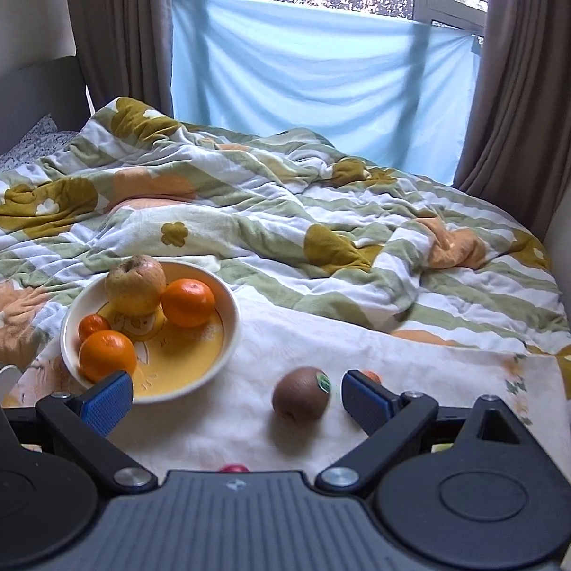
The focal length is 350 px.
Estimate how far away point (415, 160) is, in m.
1.283
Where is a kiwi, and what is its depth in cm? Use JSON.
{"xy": [301, 394], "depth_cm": 29.6}
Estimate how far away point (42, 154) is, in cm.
107.1
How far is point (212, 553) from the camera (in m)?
0.040
